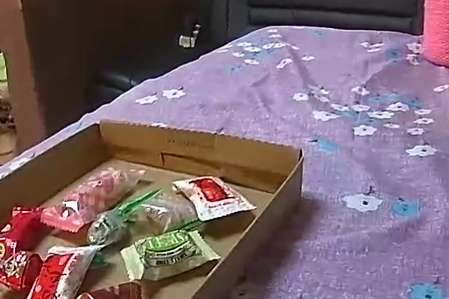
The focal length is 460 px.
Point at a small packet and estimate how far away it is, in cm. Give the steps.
Position in the image: (155, 258)
Opposite edges: (126, 266), (206, 242)
Span in pixels = √((206 − 126)² + (266 − 242)²) = 84 px
True span ≈ 5.2 cm
Distance = focal length × true span ÷ span in pixels = 460 × 5.2 ÷ 84 = 28.5 cm
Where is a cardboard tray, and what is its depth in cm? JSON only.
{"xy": [267, 173], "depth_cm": 34.5}
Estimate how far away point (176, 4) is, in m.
1.746
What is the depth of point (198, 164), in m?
0.378
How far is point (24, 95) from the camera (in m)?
1.374
